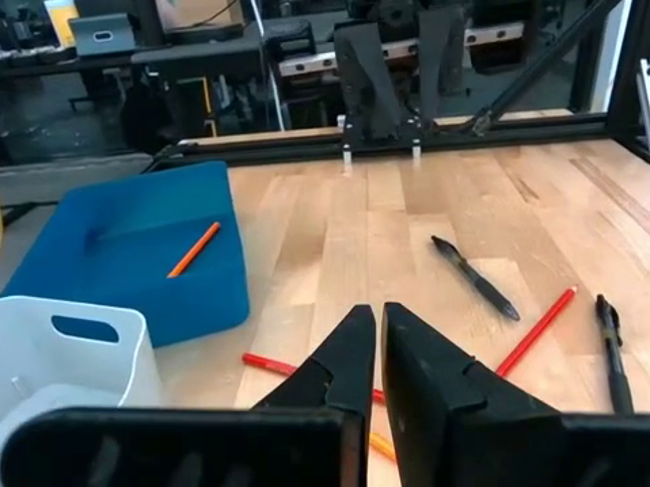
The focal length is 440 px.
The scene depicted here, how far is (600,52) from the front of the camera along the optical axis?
2801mm

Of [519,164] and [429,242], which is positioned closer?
[429,242]

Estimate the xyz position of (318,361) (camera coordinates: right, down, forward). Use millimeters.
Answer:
(-1, 19, 72)

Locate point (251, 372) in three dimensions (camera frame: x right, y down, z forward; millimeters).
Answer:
(-55, 97, 333)

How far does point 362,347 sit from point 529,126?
0.707m

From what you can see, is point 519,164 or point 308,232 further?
point 519,164

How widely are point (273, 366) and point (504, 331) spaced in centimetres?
18.0

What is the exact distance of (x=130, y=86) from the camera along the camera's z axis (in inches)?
125.28

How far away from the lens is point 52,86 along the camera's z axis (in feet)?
10.654

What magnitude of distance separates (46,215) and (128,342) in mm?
2903

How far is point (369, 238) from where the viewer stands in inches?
18.93

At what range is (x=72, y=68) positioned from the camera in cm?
168.7

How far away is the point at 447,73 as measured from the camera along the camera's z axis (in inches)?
11.63

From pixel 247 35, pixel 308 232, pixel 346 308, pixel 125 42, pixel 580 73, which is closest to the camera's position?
pixel 346 308

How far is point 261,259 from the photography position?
470 millimetres

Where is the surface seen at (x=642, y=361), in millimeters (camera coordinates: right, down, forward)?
(222, 82, 296)

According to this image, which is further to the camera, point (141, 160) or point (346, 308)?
point (141, 160)

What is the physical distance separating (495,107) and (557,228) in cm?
26.4

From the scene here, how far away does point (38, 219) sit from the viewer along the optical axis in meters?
2.689

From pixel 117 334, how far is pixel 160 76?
0.906 m

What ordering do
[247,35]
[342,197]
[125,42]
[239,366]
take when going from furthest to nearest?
[125,42], [247,35], [342,197], [239,366]

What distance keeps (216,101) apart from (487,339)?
8.030ft

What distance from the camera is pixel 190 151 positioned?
76.9cm
